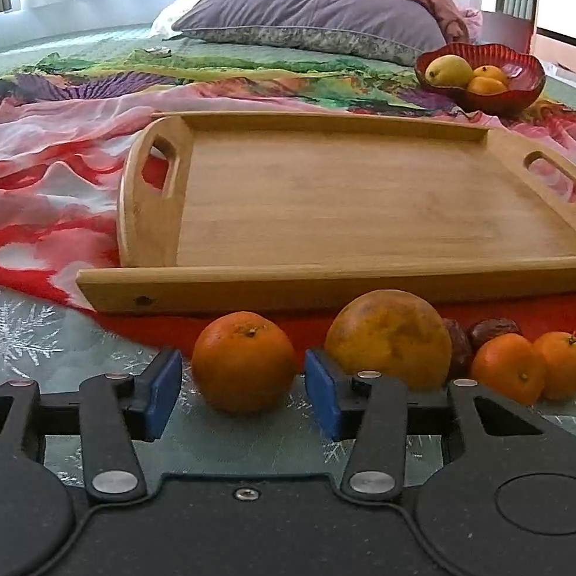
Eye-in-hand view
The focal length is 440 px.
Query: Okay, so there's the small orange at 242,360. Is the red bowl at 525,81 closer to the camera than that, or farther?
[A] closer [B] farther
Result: [B]
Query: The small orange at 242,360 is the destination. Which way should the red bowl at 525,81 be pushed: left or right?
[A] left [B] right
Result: [A]
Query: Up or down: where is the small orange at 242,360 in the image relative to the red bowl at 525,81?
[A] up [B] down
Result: [B]
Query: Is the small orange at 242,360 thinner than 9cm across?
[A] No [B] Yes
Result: [B]
